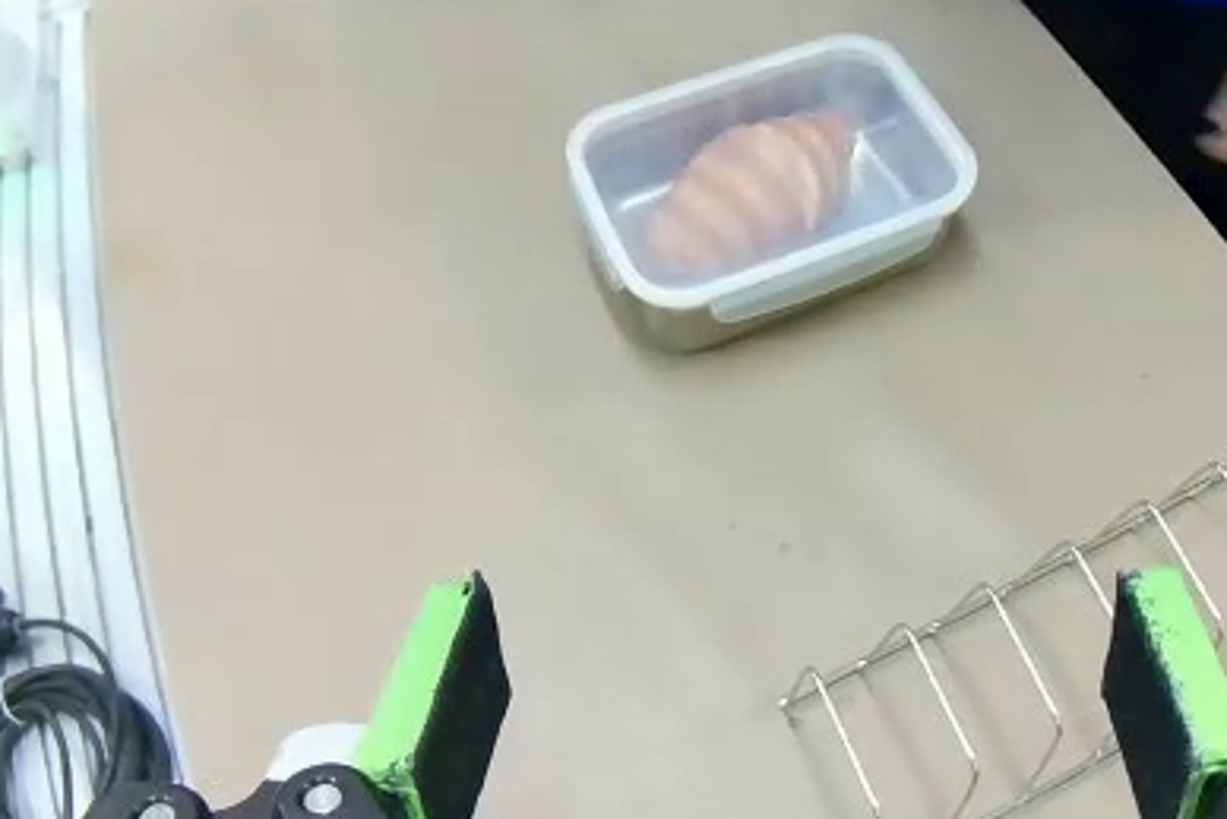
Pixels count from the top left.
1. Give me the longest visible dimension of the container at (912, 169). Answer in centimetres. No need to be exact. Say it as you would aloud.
Twenty centimetres.
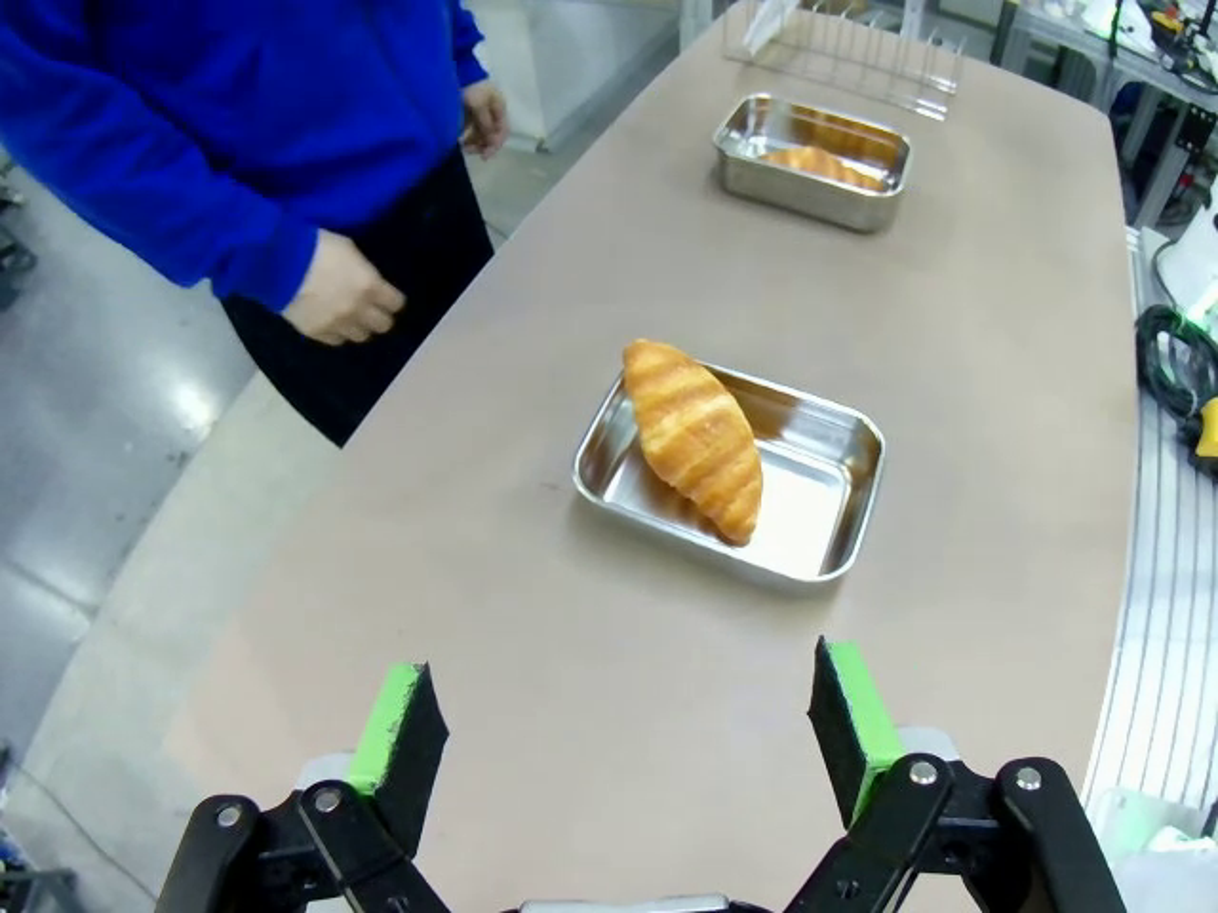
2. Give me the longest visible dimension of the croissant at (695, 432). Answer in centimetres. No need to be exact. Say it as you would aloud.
Thirteen centimetres.
